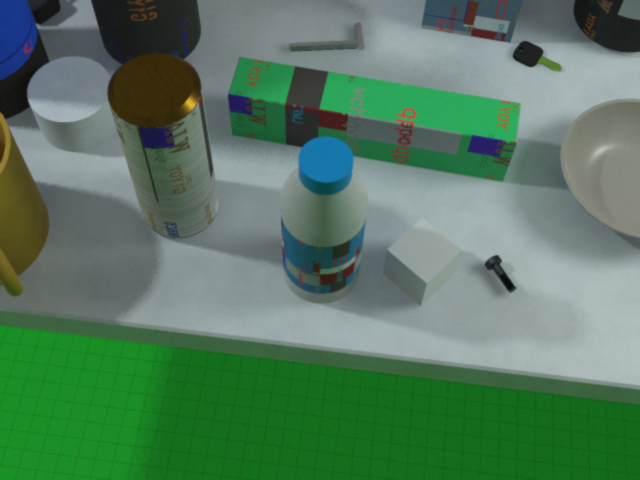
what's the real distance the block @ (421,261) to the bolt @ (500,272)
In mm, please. 61 millimeters
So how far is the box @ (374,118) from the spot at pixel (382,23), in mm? 137 millimeters
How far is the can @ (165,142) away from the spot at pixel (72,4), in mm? 263 millimeters
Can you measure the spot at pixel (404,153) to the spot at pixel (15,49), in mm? 277 millimeters
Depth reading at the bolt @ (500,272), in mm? 598 millimeters
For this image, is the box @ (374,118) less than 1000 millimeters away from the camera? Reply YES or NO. YES
